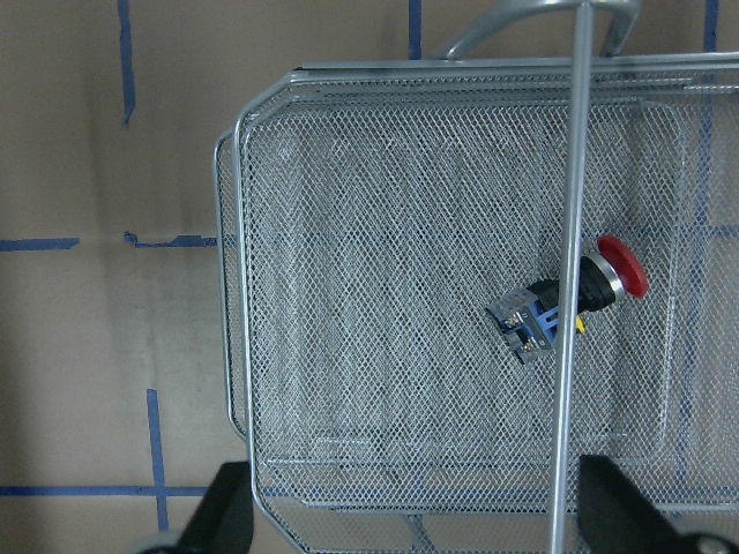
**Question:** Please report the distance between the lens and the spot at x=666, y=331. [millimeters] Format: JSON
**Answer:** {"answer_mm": 426}

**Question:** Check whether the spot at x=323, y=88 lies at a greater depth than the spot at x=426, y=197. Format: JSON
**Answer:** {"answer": false}

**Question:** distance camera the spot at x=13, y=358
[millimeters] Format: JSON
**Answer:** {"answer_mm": 496}

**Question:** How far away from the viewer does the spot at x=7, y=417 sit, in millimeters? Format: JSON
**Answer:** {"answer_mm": 505}

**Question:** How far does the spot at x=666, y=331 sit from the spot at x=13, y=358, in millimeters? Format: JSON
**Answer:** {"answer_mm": 572}

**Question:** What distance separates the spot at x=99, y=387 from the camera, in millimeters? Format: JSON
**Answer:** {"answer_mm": 496}

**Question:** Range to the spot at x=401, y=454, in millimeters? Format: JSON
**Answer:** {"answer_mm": 460}

